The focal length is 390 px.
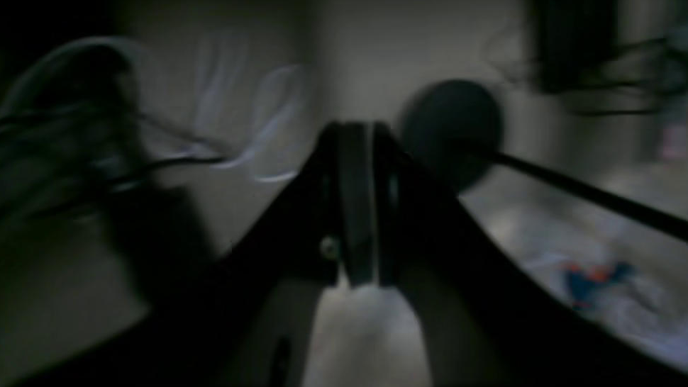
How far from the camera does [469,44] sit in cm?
23.7

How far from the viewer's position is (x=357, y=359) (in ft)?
0.937

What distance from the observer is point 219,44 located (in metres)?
0.206

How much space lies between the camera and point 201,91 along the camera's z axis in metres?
0.211

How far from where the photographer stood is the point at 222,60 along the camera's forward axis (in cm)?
20.9

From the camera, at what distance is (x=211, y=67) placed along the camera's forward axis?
0.684 ft

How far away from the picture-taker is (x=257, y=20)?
0.206 meters
